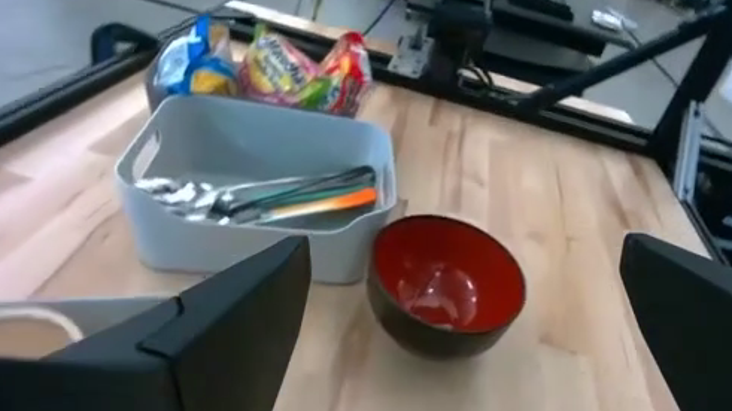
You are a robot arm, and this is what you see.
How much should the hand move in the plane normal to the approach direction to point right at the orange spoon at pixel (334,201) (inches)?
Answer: 3.6 inches left and 4.6 inches down
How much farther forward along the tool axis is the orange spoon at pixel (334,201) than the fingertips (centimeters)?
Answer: 29.5 centimeters
